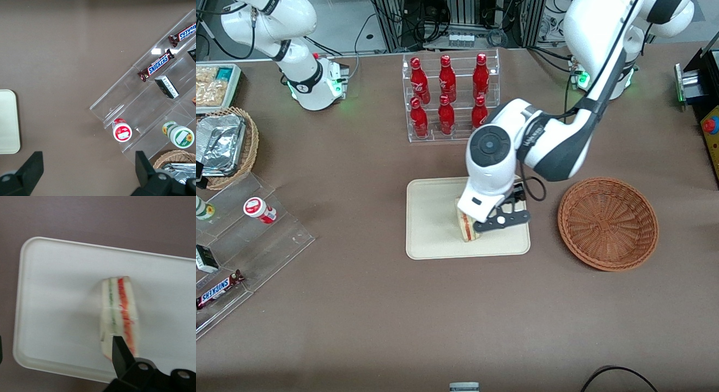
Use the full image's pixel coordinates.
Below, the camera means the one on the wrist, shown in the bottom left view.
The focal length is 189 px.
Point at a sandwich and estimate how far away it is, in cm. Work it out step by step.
Position in the image: (120, 314)
Edge pixels: (99, 318), (137, 318)
Span in pixels = 137 - 99 = 38 px
True span ~ 6.0 cm
Depth = focal length * true span / span in pixels = 189 * 6.0 / 38 = 29.8 cm
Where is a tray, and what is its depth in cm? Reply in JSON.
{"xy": [61, 295], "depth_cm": 35.8}
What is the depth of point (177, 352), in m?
0.36
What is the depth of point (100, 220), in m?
0.33
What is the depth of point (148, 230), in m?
0.32
